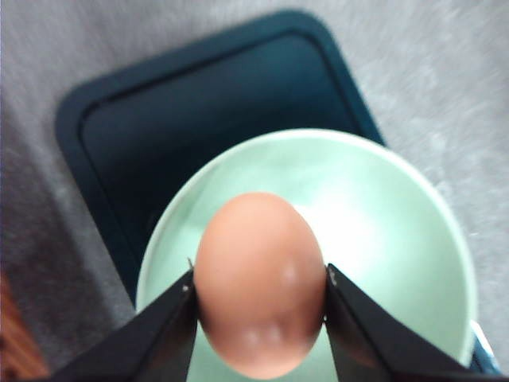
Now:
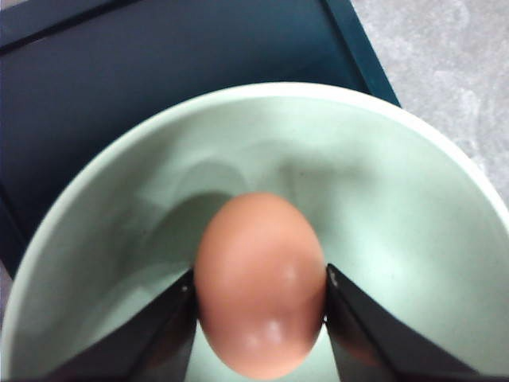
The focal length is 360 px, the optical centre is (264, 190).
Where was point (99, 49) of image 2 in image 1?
[176, 99]
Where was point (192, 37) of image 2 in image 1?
[239, 92]
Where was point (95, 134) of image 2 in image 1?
[170, 157]
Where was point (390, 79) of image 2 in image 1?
[378, 125]
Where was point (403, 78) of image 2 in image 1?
[387, 124]
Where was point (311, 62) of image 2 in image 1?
[321, 111]
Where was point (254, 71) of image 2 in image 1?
[282, 116]
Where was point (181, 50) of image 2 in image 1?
[231, 101]
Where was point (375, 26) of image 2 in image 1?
[368, 86]
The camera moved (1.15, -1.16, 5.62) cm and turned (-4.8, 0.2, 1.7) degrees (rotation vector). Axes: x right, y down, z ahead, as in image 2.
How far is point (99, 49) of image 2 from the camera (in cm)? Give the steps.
Same point in image 1: (176, 99)
Lens distortion: small
With the camera's turn undone = (176, 99) rotated by (4.8, -0.2, -1.7) degrees = (169, 69)
Disparity in x = 169 - 99 = 70 px
Pixels from centre = 169 - 264 = -95 px
Depth = (focal length * move right - pixels from centre * move ahead) / disparity = (360 * 1.15 - (-95) * 5.62) / 70 = (414 - (-533.9)) / 70 = 947.9 / 70 = 13.5 cm
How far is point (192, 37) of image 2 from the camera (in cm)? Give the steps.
Same point in image 1: (239, 92)
Lens distortion: small
With the camera's turn undone = (239, 92) rotated by (4.8, -0.2, -1.7) degrees = (234, 60)
Disparity in x = 234 - 192 = 42 px
Pixels from centre = 234 - 264 = -30 px
Depth = (focal length * move right - pixels from centre * move ahead) / disparity = (360 * 1.15 - (-30) * 5.62) / 42 = (414 - (-168.6)) / 42 = 582.6 / 42 = 13.9 cm
